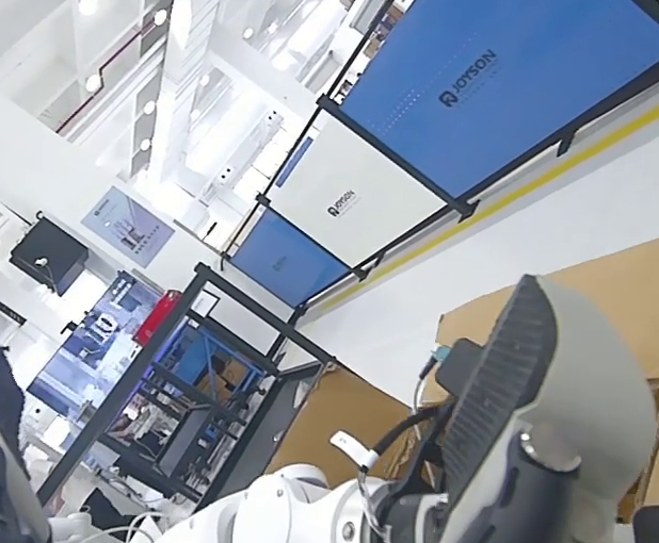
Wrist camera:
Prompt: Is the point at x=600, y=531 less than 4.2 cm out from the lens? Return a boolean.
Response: False

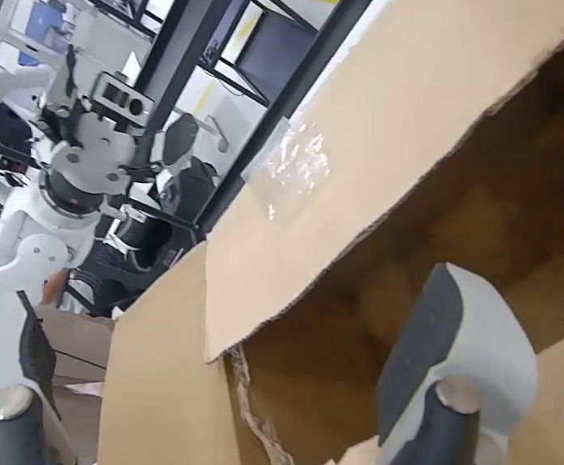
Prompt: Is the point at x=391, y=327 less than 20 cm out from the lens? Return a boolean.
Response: False

